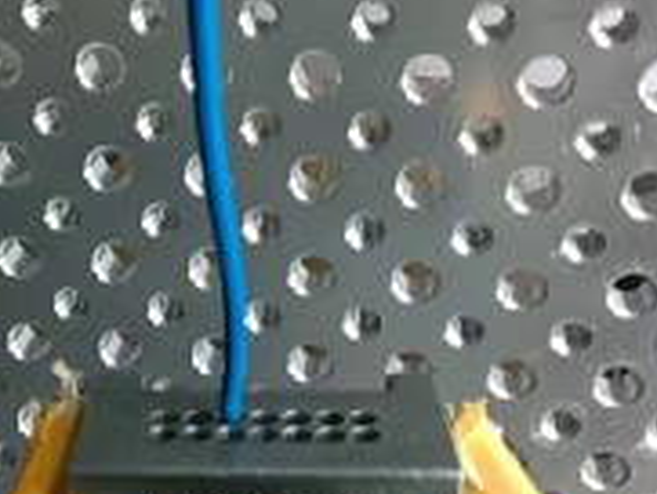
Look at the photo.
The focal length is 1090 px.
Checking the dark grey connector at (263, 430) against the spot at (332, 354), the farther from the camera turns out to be the spot at (332, 354).
